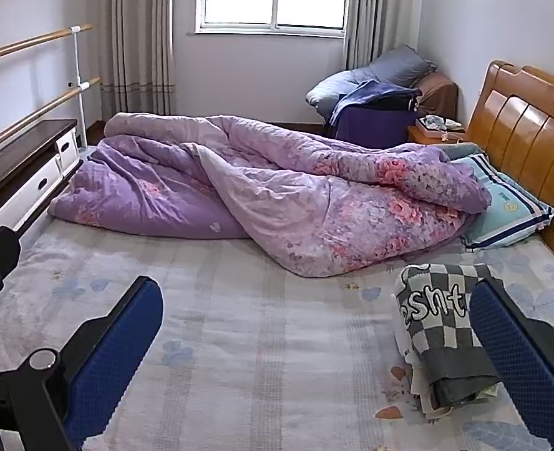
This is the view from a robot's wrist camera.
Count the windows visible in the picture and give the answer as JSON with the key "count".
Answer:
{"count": 1}
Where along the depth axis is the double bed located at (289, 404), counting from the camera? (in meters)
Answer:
0.75 meters
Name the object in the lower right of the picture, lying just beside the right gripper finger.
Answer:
It is a folded black-and-white checkered cloth item with lettering on it.
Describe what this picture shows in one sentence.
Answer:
A gripper reaches over a bed with a rumpled floral quilt, a folded checkered cloth item and a pillow, in a bedroom with a curtained window.
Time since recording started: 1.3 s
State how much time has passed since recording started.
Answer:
1.3 s
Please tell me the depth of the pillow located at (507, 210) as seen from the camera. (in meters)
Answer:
1.24 meters
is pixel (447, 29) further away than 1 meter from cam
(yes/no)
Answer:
yes
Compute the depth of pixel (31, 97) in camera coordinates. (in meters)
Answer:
2.23 meters
